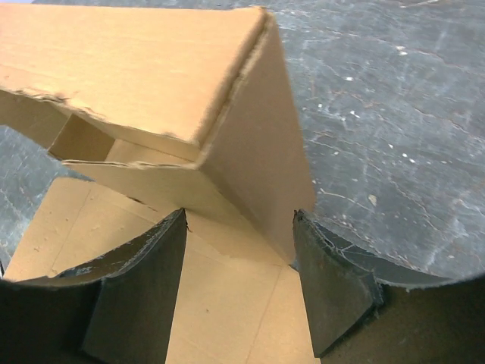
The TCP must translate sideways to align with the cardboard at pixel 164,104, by 2.5 cm left.
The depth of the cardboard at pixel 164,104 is 10.2 cm.
